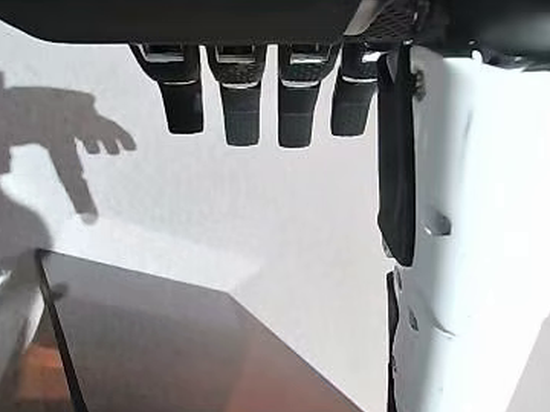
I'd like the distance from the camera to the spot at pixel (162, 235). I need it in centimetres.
71.4
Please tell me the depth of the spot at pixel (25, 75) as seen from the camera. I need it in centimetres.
60.3
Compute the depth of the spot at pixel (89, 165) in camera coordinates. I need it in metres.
0.651
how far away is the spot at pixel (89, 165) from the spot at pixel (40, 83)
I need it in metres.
0.117
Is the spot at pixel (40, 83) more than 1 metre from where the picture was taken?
no
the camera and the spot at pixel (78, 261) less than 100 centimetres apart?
yes
